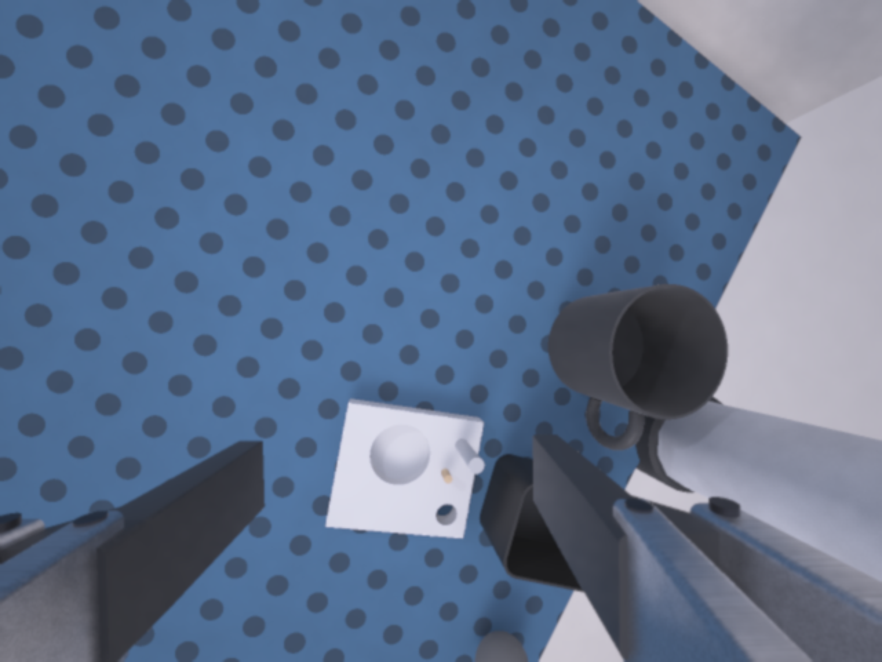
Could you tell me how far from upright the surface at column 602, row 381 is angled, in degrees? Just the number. 0
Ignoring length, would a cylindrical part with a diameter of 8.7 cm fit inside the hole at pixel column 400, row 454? no
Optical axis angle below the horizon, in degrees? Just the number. 80
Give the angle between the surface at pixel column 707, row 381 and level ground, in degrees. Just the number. 90
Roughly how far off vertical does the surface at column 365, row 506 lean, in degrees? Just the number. 90
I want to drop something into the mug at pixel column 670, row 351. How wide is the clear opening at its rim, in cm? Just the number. 8.6
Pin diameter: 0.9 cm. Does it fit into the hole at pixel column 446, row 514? yes
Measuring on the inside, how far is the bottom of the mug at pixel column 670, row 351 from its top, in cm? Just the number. 7.8
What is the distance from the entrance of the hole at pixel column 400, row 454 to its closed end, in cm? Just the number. 1.2
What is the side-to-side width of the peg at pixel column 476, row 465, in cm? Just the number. 1.1
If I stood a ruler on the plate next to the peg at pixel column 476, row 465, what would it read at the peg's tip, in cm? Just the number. 4.4
